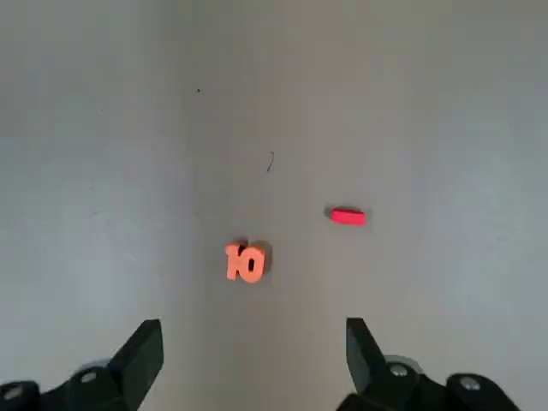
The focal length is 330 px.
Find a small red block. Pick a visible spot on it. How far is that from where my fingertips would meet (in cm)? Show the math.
Where the fingertips would meet: pixel (256, 323), depth ≈ 15.6 cm
Small red block: pixel (351, 217), depth ≈ 32.3 cm
Forward = object depth - fingertip depth = 32.3 - 15.6 = 16.7 cm
Right of the fingertips ≈ 8.3 cm
Down from the fingertips ≈ -4.4 cm
Distance = √(forward² + right² + down²) = √(16.7² + 8.3² + (-4.4)²) = 19.2 cm
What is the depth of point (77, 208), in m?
0.363
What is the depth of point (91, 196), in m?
0.359
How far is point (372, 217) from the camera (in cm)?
33.3
